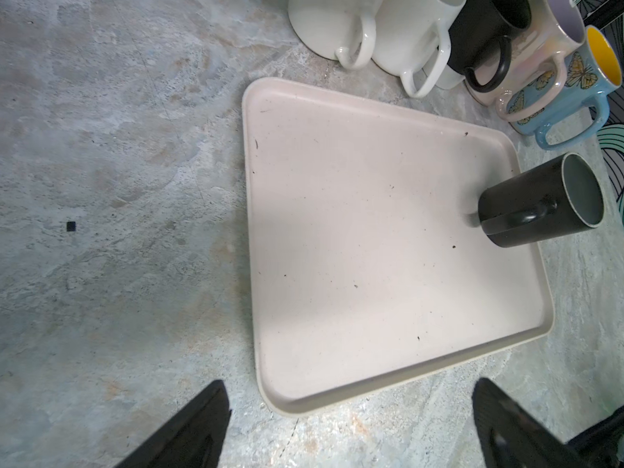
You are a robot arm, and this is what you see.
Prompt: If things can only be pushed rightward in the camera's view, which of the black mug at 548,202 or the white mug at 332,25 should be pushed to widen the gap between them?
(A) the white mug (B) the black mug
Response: (B) the black mug

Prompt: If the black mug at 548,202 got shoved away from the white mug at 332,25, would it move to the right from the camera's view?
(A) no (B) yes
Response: (B) yes

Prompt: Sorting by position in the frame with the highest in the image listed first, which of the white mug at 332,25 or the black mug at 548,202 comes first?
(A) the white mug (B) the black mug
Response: (A) the white mug

